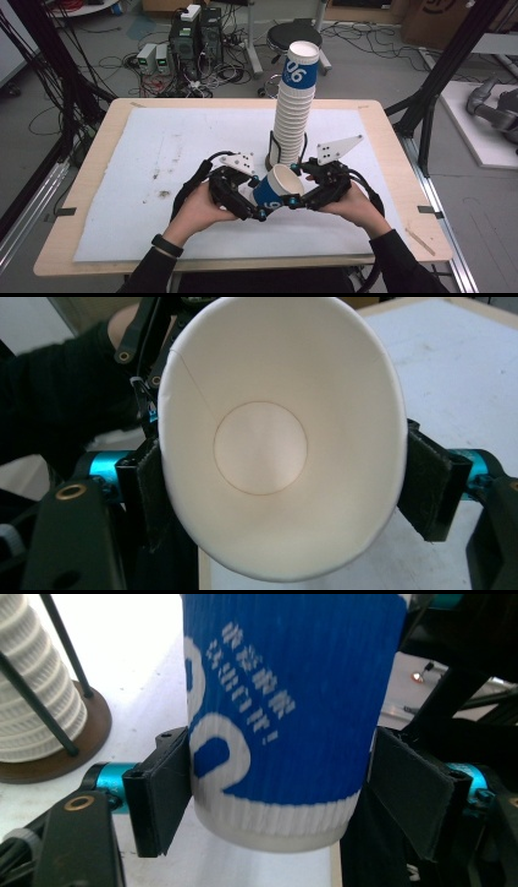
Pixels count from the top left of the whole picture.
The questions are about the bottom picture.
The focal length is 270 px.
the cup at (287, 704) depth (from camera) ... 7 cm.
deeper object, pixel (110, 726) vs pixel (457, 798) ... Pixel (110, 726).
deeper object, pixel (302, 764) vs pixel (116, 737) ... Pixel (116, 737).
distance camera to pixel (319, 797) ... 8 cm.
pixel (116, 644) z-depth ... 31 cm.
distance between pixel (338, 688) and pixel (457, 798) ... 4 cm.
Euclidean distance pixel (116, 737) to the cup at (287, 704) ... 23 cm.
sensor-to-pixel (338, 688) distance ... 7 cm.
